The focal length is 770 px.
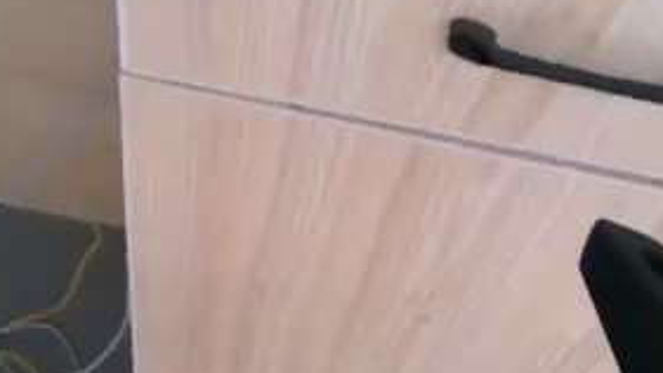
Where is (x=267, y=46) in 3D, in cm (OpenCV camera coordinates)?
(-3.1, -6.6, 38.0)

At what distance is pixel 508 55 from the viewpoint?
0.359 metres

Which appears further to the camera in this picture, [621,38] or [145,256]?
[145,256]

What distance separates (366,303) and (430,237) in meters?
0.090

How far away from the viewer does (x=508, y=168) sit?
432mm

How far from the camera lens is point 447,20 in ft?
1.185

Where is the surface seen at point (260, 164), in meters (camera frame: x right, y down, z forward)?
(-0.040, -0.012, 0.446)

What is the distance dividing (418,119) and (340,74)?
0.159 ft

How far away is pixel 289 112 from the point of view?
1.354 ft

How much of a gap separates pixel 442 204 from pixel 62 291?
96.6 centimetres

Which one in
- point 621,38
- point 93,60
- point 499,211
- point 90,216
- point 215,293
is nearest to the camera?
point 621,38

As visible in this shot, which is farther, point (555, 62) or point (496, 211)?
point (496, 211)

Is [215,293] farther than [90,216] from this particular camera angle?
No

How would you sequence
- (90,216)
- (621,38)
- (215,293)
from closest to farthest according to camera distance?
1. (621,38)
2. (215,293)
3. (90,216)

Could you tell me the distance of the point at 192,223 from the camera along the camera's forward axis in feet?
1.627

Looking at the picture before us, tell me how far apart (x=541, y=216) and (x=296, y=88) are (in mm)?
163

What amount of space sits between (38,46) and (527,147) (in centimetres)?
85.0

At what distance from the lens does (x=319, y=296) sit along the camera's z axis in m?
0.550

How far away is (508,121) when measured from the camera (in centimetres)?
40.5

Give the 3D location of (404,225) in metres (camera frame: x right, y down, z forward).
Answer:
(0.043, 0.024, 0.477)

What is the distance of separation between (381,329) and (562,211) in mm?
178

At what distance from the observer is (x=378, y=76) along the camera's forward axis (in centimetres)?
38.9

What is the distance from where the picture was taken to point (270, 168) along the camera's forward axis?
0.449 metres
